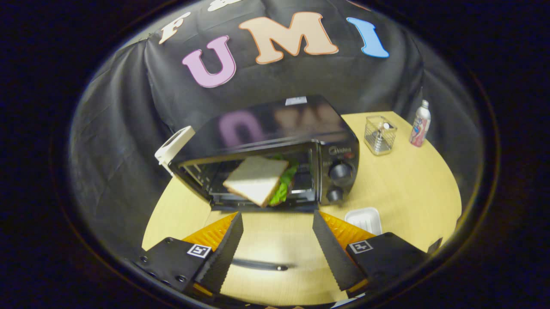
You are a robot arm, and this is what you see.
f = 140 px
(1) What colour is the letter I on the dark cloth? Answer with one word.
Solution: Blue
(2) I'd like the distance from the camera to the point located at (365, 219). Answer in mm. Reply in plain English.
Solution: In camera coordinates, the point located at (365, 219) has a depth of 228 millimeters.
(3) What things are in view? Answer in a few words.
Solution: Toaster oven, sandwich, table, bottle, small holder, white dish, letters, gripper fingers
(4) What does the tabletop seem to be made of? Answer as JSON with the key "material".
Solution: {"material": "wood"}
